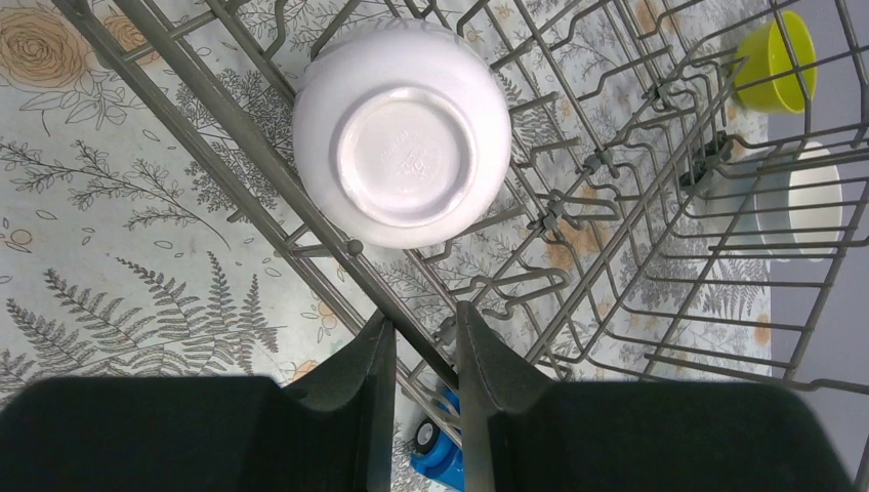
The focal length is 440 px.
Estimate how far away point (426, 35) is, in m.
0.18
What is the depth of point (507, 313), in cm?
34.8
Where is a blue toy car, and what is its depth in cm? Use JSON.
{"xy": [436, 460], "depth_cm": 29.6}
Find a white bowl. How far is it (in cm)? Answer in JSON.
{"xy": [403, 118], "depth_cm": 17.4}
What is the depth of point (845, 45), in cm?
55.0
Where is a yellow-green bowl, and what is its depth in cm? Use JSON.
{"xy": [774, 96], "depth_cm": 50.1}
